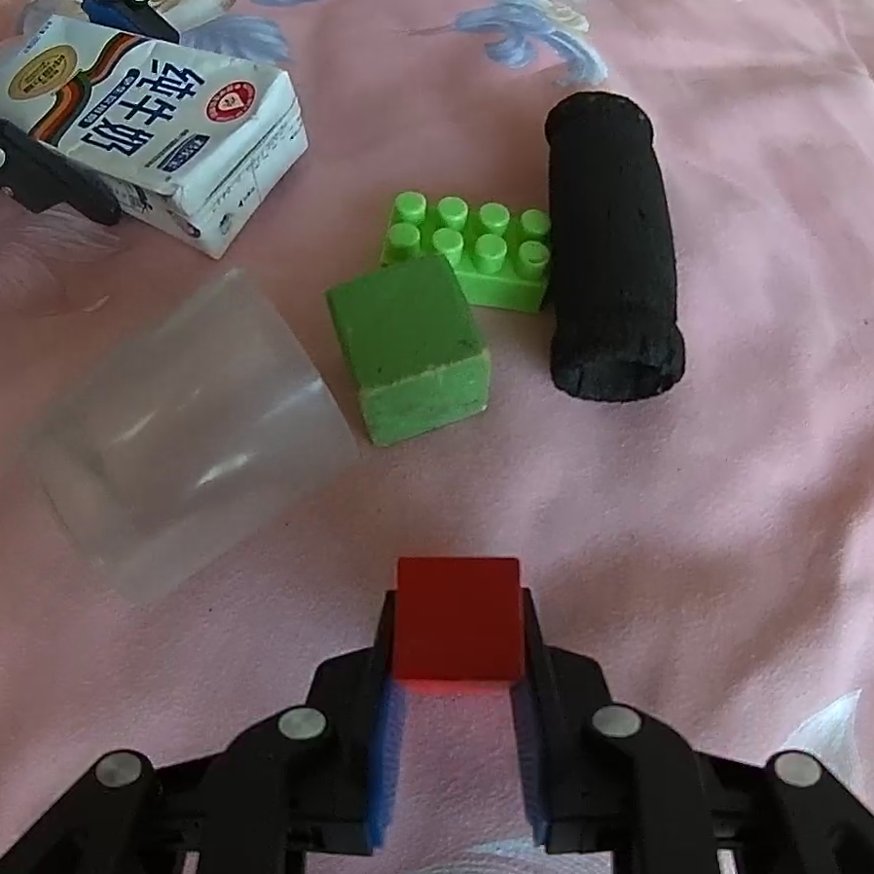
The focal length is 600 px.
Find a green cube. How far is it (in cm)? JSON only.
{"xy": [409, 348], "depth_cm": 12.2}
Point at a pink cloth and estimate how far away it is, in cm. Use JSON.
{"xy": [852, 462], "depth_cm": 14.5}
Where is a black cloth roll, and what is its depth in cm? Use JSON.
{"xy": [609, 246], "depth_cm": 13.1}
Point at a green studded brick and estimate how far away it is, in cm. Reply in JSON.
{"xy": [478, 246], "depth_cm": 14.1}
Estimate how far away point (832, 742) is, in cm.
11.8
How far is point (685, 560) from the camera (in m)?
0.135
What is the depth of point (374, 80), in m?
0.181
